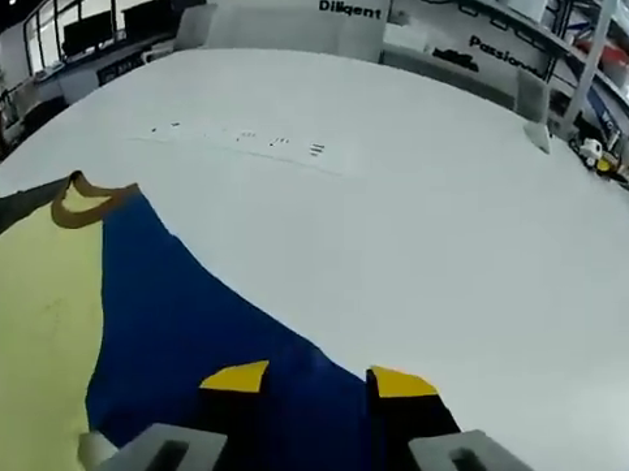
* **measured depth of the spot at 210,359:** 5.2in
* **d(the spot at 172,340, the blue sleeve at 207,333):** 0.9in
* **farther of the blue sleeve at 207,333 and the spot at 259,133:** The spot at 259,133
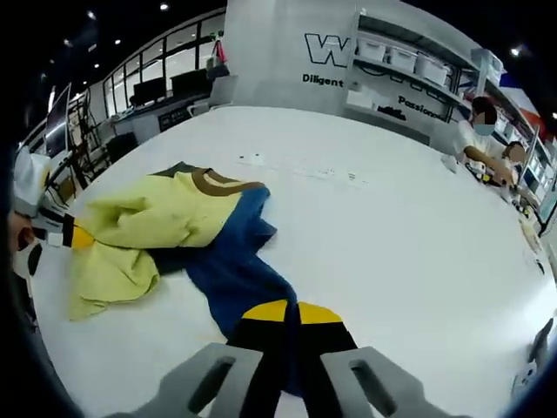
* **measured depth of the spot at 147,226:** 5.7in
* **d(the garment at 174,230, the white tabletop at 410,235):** 12.1in
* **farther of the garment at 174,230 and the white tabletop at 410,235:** The white tabletop
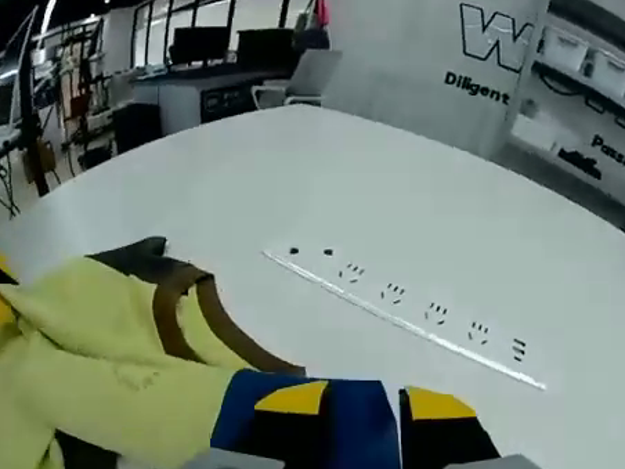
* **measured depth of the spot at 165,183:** 15.2in
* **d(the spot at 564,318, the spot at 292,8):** 147.2in
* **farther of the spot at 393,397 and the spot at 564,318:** The spot at 564,318
